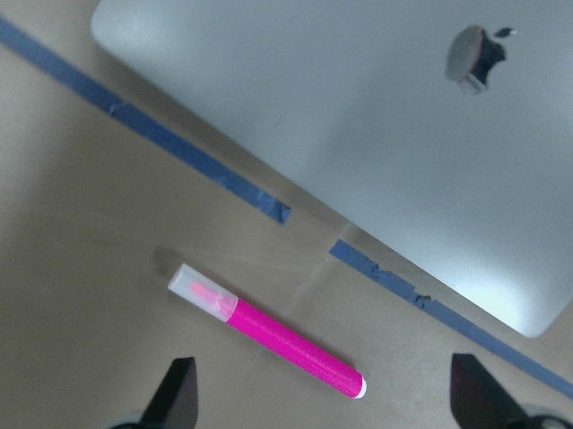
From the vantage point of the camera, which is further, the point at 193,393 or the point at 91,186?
the point at 91,186

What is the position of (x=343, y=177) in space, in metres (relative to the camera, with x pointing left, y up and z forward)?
(-0.033, 0.021, 0.237)

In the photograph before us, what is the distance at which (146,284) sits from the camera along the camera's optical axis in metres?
0.241

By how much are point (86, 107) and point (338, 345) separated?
0.675 feet

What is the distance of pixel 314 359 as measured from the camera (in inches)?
10.06

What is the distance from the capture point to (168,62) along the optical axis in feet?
0.691

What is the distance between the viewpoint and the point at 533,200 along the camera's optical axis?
0.259 m

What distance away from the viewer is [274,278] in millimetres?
255

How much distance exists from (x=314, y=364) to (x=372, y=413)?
7.4 centimetres

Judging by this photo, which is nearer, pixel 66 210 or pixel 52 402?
pixel 66 210

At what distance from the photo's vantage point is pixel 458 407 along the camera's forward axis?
0.138 metres

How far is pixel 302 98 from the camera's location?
222 millimetres

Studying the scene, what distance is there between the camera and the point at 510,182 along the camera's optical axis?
0.830ft

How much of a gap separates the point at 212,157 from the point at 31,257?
0.112 m

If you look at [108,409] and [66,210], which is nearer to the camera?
[66,210]

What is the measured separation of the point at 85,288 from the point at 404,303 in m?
0.197

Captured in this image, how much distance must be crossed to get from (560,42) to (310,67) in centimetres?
15.0

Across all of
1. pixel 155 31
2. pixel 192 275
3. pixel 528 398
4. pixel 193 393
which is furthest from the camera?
pixel 528 398

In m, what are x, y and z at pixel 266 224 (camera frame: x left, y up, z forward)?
(0.012, -0.006, 0.246)

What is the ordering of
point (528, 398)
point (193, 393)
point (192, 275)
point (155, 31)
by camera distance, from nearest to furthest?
point (193, 393)
point (155, 31)
point (192, 275)
point (528, 398)

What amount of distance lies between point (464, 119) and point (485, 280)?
0.108 m

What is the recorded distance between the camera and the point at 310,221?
0.249m

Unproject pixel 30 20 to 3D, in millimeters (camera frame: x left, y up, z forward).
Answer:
(124, 94, 201)
